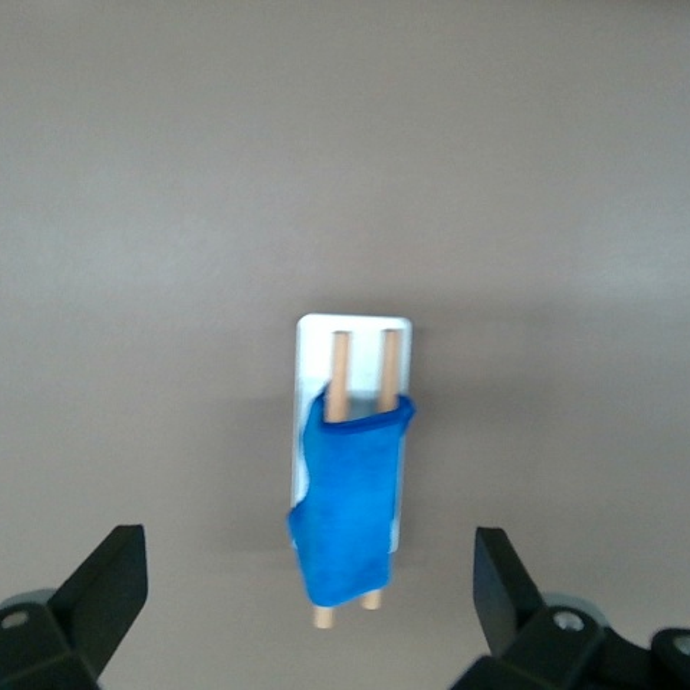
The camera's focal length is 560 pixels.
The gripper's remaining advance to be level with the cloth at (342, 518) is 10.3 inches.
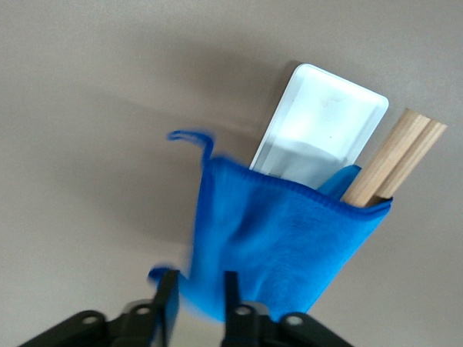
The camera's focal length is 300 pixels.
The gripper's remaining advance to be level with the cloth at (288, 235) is 2.0 inches.
